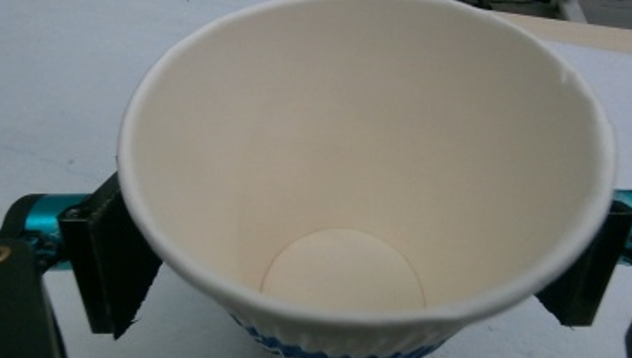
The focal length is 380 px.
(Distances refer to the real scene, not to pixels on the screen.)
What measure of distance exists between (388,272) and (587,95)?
0.071 metres

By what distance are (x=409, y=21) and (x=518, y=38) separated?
0.022 metres

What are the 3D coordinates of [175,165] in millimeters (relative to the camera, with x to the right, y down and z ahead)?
(-26, -3, 70)

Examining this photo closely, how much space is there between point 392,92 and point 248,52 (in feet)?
0.117

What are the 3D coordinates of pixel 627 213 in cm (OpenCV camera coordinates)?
(5.4, 0.6, 6.7)

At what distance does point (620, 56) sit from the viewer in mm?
239

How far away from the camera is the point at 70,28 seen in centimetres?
26.9

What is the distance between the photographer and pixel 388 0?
8.3 centimetres

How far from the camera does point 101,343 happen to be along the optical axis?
0.124 metres

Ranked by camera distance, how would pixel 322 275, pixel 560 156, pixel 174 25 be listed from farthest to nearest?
1. pixel 174 25
2. pixel 322 275
3. pixel 560 156

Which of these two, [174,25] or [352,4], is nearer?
[352,4]

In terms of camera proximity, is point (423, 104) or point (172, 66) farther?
point (423, 104)

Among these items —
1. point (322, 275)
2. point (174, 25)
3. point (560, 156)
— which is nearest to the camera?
point (560, 156)

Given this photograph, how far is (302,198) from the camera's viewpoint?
0.110 meters

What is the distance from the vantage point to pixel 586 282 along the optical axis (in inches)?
2.88

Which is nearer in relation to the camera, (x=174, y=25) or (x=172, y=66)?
(x=172, y=66)

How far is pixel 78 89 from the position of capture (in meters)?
0.218

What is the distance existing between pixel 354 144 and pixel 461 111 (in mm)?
28

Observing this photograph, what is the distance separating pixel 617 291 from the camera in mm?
139

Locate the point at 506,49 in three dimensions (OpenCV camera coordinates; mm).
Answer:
(38, -26, 76)

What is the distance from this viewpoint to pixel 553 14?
60.94 inches

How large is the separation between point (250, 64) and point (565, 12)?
1760 millimetres

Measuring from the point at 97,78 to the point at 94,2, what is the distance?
0.120m
